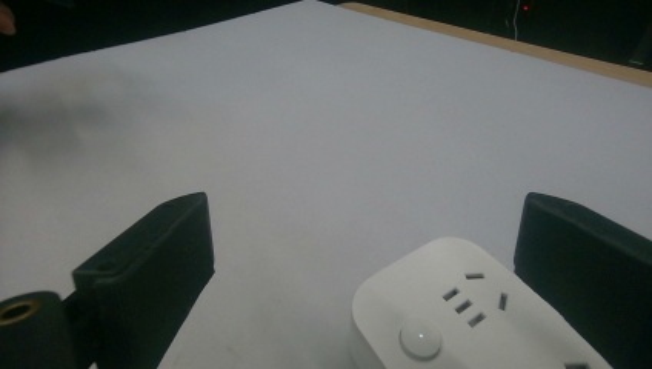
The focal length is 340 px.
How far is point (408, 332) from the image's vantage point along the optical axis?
4.69 inches

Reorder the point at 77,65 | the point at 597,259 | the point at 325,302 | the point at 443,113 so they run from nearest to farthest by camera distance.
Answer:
the point at 597,259
the point at 325,302
the point at 443,113
the point at 77,65

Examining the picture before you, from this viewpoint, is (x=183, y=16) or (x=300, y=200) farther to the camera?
(x=183, y=16)

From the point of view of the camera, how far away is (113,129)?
0.979 feet

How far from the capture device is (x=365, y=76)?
369 mm

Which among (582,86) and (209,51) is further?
(209,51)

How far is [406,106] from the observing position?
12.32 inches

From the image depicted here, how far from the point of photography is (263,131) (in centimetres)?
28.8

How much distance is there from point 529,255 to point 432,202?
5.19 inches

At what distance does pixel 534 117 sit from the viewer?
29.1 centimetres

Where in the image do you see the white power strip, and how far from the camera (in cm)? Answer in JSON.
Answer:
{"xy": [469, 315], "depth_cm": 12.4}

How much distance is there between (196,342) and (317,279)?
0.064m

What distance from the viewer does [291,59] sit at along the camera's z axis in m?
0.416

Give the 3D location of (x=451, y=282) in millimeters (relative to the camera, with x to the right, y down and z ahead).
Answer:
(51, 40, 135)

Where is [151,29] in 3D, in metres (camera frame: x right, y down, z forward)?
(-0.274, -0.243, 0.522)

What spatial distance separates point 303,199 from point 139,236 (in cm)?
15.5

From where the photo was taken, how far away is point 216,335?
0.505ft

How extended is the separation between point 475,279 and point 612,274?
0.238 ft
